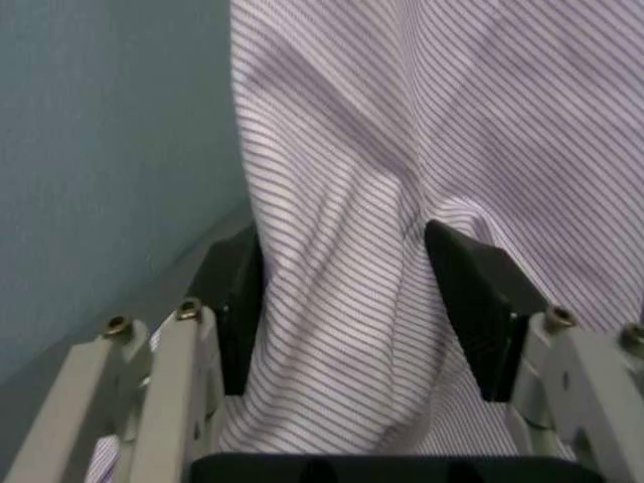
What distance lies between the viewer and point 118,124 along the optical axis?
39.7cm

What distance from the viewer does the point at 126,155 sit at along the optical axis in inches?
15.71

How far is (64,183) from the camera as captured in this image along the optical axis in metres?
0.357

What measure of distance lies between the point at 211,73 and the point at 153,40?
0.268 feet

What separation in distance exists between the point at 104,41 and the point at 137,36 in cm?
3.8

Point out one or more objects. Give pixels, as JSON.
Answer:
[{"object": "striped shirt", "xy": [403, 120]}]

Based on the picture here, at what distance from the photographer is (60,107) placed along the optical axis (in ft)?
1.167

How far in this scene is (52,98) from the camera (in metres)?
0.349

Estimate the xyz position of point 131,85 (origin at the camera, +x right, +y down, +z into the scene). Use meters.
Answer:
(-0.235, -0.148, 0.406)

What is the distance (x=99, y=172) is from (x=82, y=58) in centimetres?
9.5

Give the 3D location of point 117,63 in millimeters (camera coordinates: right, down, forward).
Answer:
(-245, -163, 392)

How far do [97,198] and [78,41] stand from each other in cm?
13.0

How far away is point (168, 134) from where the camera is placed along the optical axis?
43.1cm

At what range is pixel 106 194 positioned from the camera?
381 millimetres

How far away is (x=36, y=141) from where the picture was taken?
340mm
